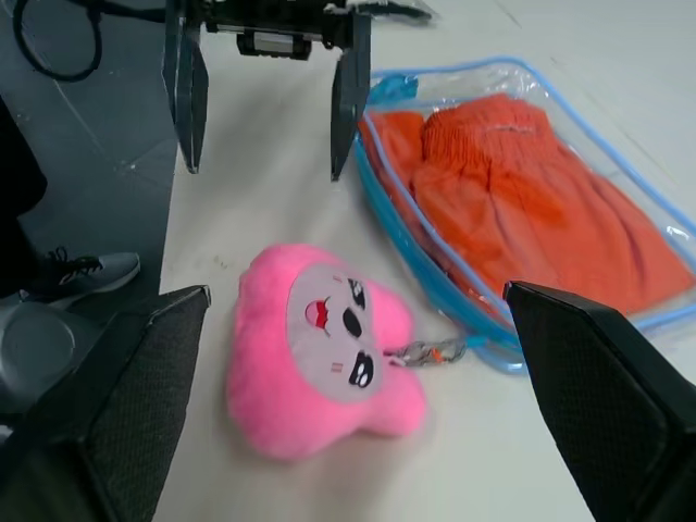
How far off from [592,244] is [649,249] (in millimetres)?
40

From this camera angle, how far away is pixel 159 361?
7.4cm

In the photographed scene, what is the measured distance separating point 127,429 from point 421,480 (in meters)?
0.157

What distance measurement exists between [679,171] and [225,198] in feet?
1.141

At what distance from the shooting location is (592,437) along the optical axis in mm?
70

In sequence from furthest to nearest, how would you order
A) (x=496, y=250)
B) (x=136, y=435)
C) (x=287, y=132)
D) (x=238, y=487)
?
(x=287, y=132)
(x=496, y=250)
(x=238, y=487)
(x=136, y=435)

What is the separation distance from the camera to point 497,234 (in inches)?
9.74

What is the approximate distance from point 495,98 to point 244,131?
0.653 ft

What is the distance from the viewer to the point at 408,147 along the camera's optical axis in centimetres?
29.9

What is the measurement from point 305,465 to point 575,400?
0.142 meters

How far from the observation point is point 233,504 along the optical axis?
175mm

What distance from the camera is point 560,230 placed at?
0.256 meters

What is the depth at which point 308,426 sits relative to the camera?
0.536 ft

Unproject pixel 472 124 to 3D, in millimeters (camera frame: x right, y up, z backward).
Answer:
(94, 100, -306)

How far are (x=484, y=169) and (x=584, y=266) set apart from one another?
0.090 metres

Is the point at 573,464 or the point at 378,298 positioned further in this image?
the point at 378,298

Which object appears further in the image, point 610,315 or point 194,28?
point 194,28

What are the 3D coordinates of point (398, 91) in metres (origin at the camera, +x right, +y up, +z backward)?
(0.048, 0.142, -0.353)

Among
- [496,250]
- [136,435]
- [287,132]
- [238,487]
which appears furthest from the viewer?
[287,132]

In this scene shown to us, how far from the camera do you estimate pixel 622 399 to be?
0.207ft

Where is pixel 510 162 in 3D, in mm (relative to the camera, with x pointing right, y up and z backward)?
(114, 68, -287)

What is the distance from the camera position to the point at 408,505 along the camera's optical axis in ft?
0.589

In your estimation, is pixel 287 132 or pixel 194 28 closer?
pixel 194 28
